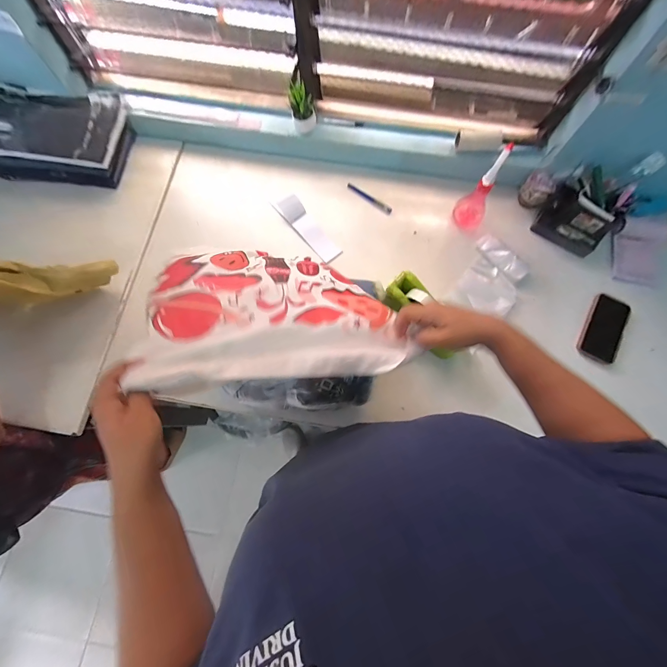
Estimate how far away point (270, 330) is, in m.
0.47
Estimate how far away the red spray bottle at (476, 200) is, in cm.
71.2
